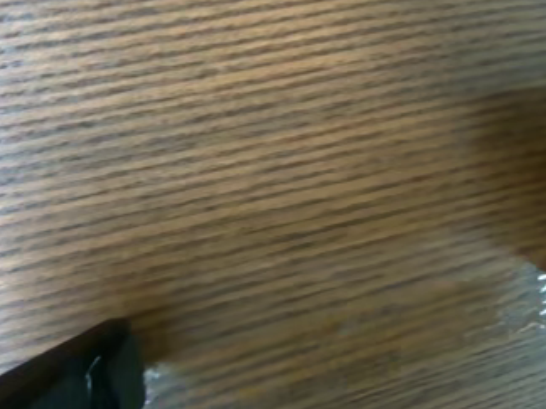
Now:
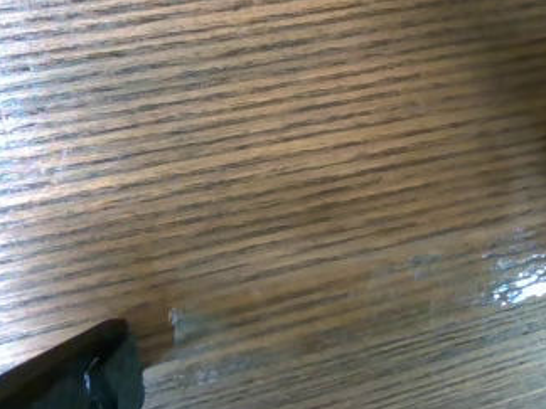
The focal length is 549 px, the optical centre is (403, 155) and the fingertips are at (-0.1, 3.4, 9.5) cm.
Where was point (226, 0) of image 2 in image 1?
[192, 70]
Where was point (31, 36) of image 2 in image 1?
[1, 110]
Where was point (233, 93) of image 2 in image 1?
[200, 157]
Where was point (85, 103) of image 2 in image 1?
[54, 172]
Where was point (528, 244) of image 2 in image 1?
[494, 289]
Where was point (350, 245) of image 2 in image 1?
[319, 298]
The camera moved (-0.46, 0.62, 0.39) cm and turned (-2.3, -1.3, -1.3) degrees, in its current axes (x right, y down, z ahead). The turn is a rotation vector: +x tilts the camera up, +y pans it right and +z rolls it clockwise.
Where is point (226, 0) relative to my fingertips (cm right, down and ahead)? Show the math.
Match in image 1: (192, 70)
Lens distortion: small
Without the rotation = (192, 70) rotated by (2.3, 1.3, 1.3) degrees = (207, 43)
Disparity in y = 43 - 0 = 43 px
Pixels from centre = 43 - 155 = -112 px
Depth = (focal length · move down - pixels from centre · move ahead) / disparity = (549 · 0.62 - (-112) · 0.39) / 43 = (340.38 - (-43.68)) / 43 = 384.06 / 43 = 8.9 cm
Right of the camera = (x - centre x) · depth / focal length = (226 - 403) · 8.9 / 549 = -2.9 cm
Down from the camera = (y - centre y) · depth / focal length = (0 - 155) · 8.9 / 549 = -2.5 cm
Offset = (right, down, depth) - fingertips = (-2.9, -2.5, 8.9) - (-0.1, 3.4, 9.5) = (-2.8, -5.9, -0.6) cm
If I closed now, would that point be between the fingertips? no
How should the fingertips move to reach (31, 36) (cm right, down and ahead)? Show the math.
Match in image 1: (1, 110)
Lens distortion: small
Without the rotation = (1, 110) rotated by (2.3, 1.3, 1.3) degrees = (19, 80)
Disparity in y = 80 - 36 = 44 px
Pixels from centre = 80 - 155 = -75 px
Depth = (focal length · move down - pixels from centre · move ahead) / disparity = (549 · 0.62 - (-75) · 0.39) / 44 = (340.38 - (-29.25)) / 44 = 369.63 / 44 = 8.4 cm
Right of the camera = (x - centre x) · depth / focal length = (31 - 403) · 8.4 / 549 = -5.7 cm
Down from the camera = (y - centre y) · depth / focal length = (36 - 155) · 8.4 / 549 = -1.8 cm
Offset = (right, down, depth) - fingertips = (-5.7, -1.8, 8.4) - (-0.1, 3.4, 9.5) = (-5.6, -5.2, -1.1) cm
If I closed now, would that point be between the fingertips? no
